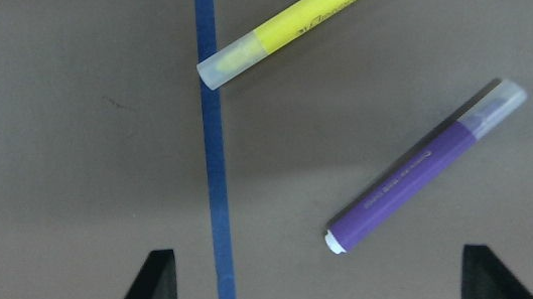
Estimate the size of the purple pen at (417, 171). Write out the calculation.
Real size: about 13.2 cm
Opposite edges: (328, 247), (517, 86)
Apparent size = sqrt((517 - 328)^2 + (247 - 86)^2) = 248 px
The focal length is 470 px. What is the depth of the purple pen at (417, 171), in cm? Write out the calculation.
Depth = focal length * real size / apparent size = 470 * 13.2 / 248 = 25.0 cm
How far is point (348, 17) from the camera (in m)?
0.248
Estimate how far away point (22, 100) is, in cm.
24.8
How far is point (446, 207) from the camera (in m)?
0.261
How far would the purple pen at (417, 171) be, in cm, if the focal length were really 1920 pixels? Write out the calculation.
Depth = focal length * real size / apparent size = 1920 * 13.2 / 248 = 102.2 cm
